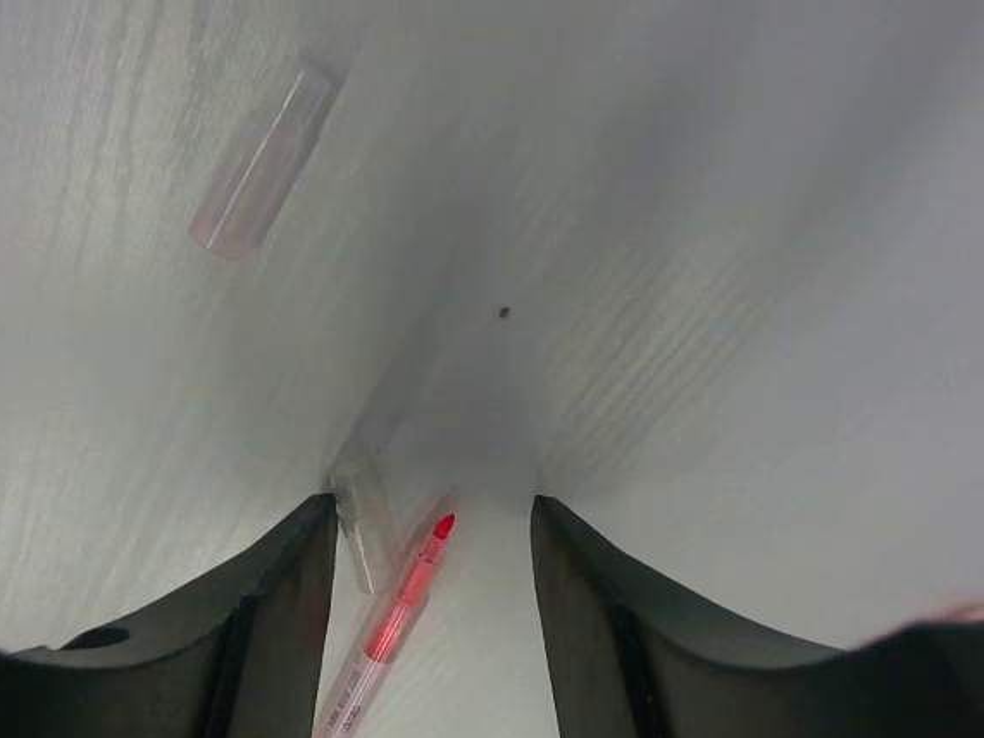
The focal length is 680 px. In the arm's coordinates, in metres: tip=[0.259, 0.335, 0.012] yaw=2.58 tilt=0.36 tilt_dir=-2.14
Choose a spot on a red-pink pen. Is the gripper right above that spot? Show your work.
Red-pink pen: at (392, 616)
Where the gripper would land: (431, 500)
Offset right in the image ≈ -0.010 m
Offset up in the image ≈ -0.036 m
Image right, in the arm's axes = (cos(yaw), sin(yaw)) = (cos(2.58), sin(2.58)) = (-0.846, 0.533)
Image up, in the arm's axes = (-sin(yaw), cos(yaw)) = (-0.533, -0.846)
Move = offset right × image right + offset up × image up = -0.010 × (-0.846, 0.533) + (-0.036) × (-0.533, -0.846) = (0.028, 0.025) m
New position = tip + move = (0.259, 0.335) + (0.028, 0.025) = (0.287, 0.360) m
Length of the move = √(0.028² + 0.025²) = 0.038 m
Lined up (within 0.02 m)? 0.038 ≥ 0.02, so no
